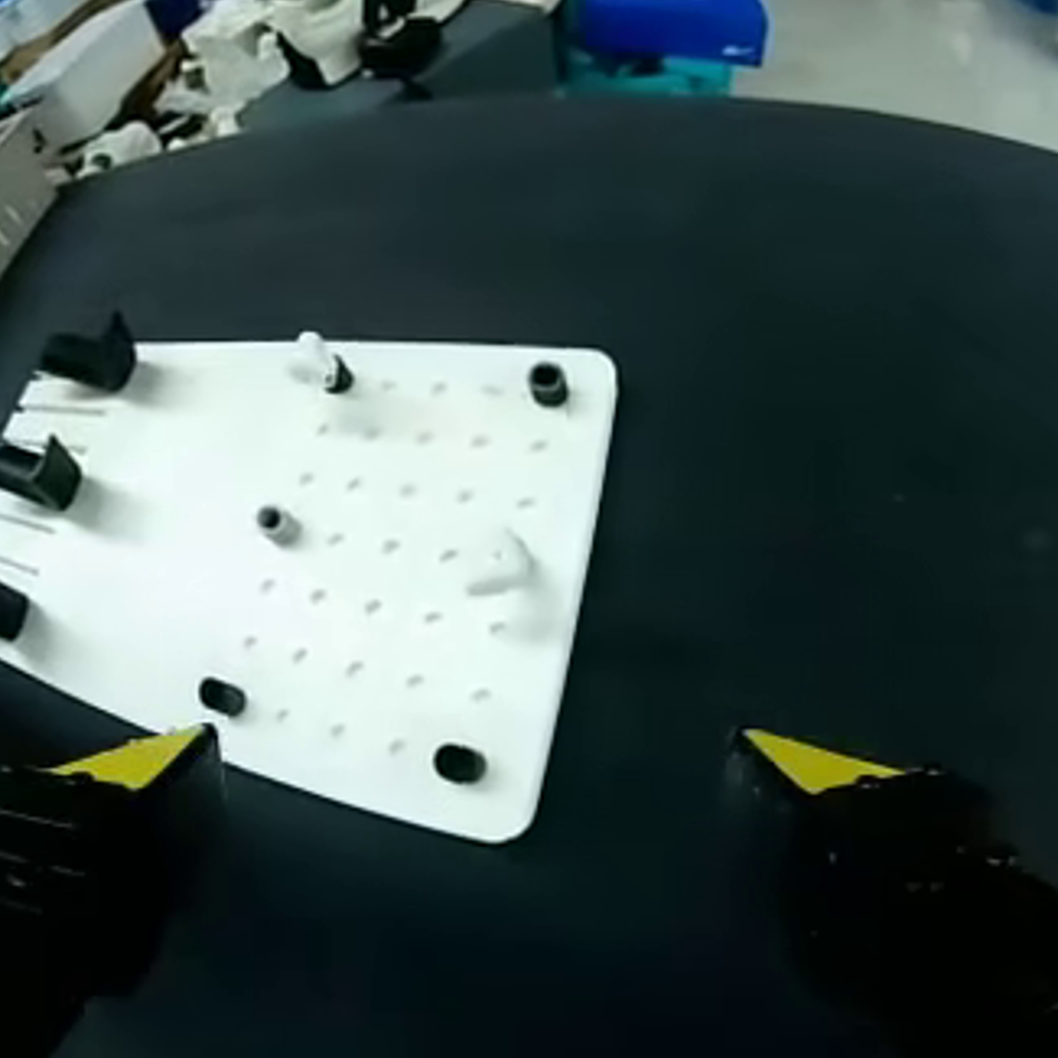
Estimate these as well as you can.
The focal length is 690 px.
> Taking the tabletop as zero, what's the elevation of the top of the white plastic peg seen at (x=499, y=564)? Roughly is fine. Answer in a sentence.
The top of the white plastic peg seen at (x=499, y=564) is 18 millimeters above the tabletop.
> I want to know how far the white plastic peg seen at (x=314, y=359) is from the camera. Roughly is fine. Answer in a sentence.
Relative to the camera, the white plastic peg seen at (x=314, y=359) sits at a depth of 218 millimeters.
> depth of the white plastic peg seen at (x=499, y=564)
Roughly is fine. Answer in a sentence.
The white plastic peg seen at (x=499, y=564) appears at a camera distance of 201 millimeters.
